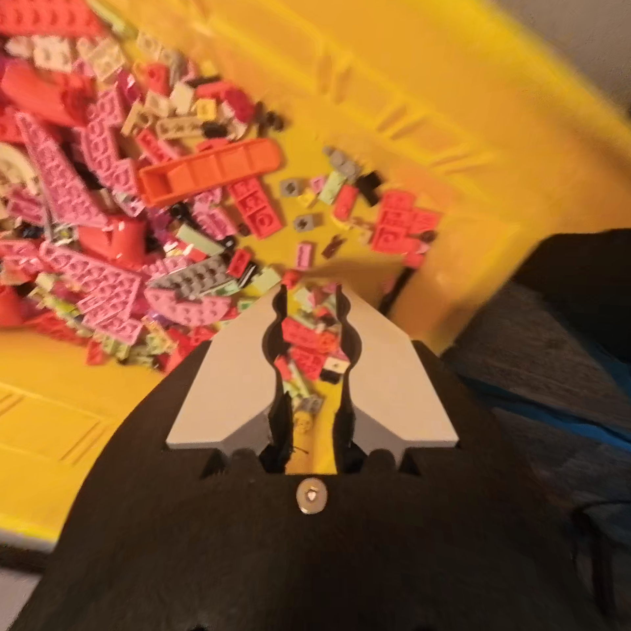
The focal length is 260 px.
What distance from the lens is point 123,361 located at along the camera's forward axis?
0.606 feet

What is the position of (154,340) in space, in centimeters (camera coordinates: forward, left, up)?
(18.4, 11.2, -1.7)

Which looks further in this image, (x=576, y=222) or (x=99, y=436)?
(x=99, y=436)

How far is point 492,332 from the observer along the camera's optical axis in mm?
922

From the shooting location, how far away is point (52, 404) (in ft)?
0.494

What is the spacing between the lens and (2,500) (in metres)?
0.115

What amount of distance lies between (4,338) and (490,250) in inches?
10.95

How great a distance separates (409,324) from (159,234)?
0.146 m

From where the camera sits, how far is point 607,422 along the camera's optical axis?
3.544 ft

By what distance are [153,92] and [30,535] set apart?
204 mm

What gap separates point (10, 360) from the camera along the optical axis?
0.157 meters

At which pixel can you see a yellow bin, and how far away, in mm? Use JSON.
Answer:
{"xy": [392, 85], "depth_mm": 68}

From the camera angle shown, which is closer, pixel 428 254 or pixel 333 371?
pixel 428 254

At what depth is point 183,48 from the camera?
0.376ft

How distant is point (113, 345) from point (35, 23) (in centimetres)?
15.9

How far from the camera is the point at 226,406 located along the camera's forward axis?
0.071 metres

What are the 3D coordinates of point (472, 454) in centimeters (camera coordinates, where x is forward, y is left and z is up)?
(6.1, -3.6, -3.2)

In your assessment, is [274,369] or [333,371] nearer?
[274,369]
